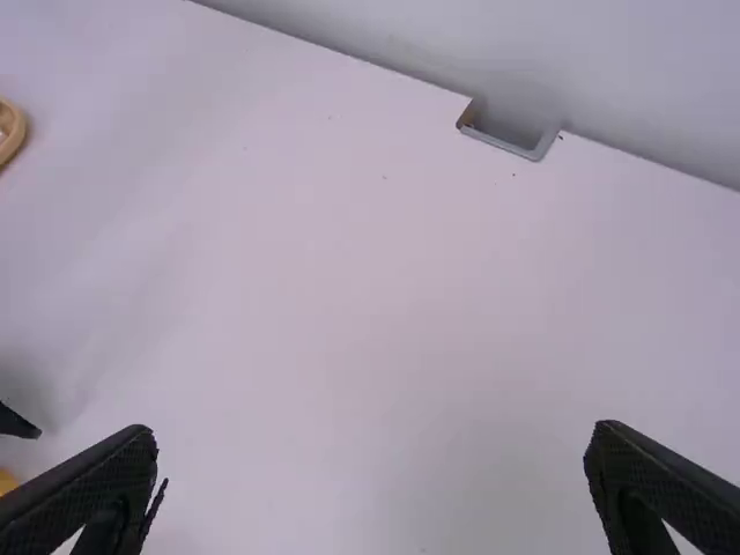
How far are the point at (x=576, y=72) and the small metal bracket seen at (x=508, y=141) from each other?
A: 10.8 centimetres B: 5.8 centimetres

B

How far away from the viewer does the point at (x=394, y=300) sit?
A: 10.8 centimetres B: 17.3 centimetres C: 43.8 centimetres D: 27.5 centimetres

D

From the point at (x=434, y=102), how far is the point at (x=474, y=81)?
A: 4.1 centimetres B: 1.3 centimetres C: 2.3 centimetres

A

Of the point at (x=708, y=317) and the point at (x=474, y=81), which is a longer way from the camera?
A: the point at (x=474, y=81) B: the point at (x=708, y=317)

A

